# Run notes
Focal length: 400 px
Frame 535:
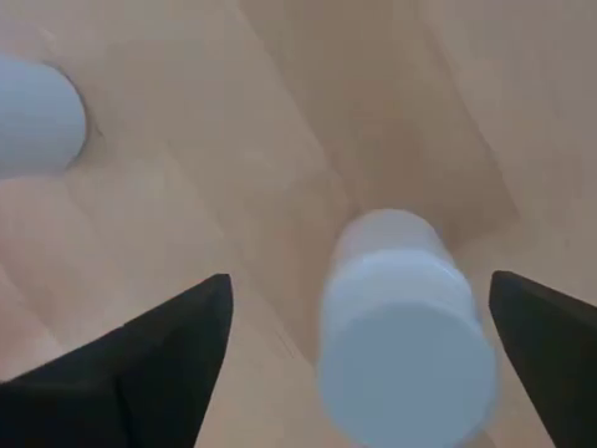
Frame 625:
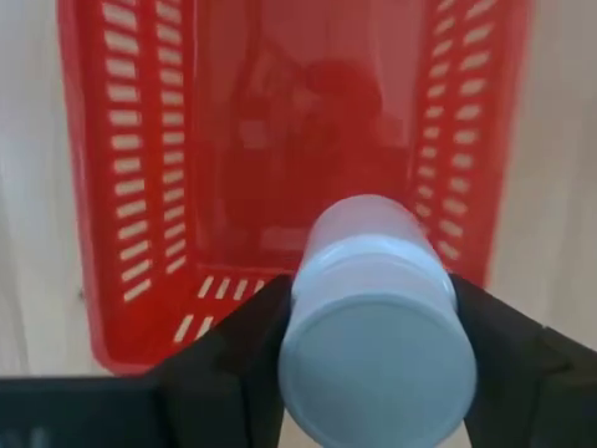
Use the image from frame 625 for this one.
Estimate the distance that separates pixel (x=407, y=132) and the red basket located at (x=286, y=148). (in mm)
47 millimetres
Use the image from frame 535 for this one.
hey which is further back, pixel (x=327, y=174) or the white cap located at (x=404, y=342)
pixel (x=327, y=174)
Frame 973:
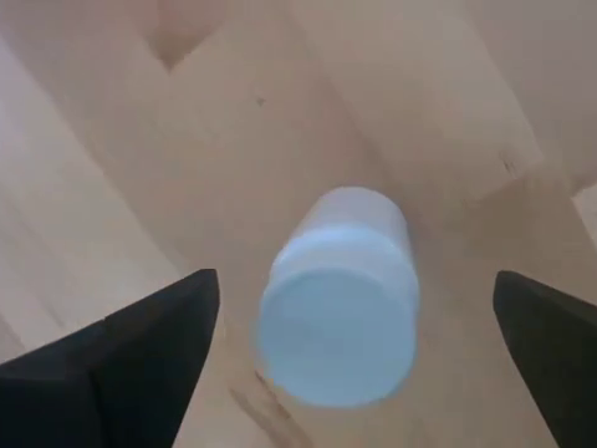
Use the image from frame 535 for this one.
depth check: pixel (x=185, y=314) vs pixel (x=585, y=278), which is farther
pixel (x=585, y=278)
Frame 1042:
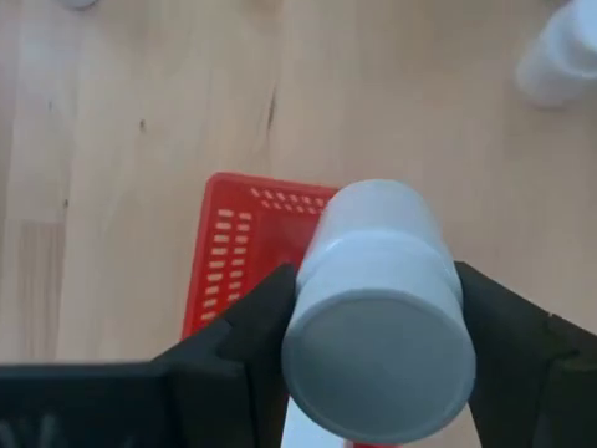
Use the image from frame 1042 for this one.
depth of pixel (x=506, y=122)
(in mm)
237 millimetres
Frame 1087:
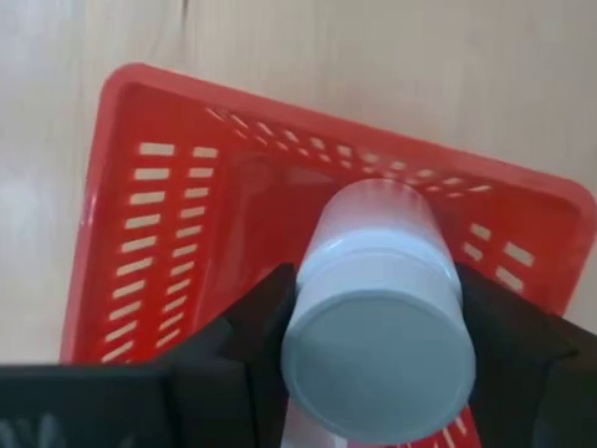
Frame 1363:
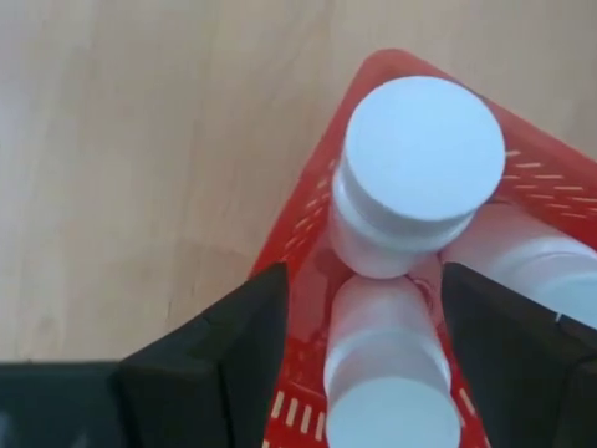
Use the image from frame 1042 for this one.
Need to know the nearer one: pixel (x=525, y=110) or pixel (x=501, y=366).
pixel (x=501, y=366)
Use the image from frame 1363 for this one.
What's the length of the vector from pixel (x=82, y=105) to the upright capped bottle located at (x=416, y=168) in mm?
149 millimetres
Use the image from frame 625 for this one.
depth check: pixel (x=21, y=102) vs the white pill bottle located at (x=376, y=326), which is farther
pixel (x=21, y=102)
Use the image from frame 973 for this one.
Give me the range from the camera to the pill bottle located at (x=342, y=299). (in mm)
84 millimetres
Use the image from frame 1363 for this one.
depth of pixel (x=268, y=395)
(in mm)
93 millimetres
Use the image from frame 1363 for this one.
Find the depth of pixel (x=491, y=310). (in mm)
75 millimetres
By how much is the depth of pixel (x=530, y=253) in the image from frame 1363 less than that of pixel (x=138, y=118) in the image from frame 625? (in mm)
32 millimetres
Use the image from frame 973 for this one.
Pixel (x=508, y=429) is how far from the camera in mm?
160 millimetres
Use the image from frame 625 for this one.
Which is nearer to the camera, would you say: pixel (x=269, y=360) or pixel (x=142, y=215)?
pixel (x=269, y=360)
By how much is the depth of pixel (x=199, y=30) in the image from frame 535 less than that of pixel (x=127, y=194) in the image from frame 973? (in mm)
29 millimetres
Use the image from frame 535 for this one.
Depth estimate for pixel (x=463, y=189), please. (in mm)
135 millimetres
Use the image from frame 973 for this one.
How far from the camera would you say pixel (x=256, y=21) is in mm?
137 millimetres
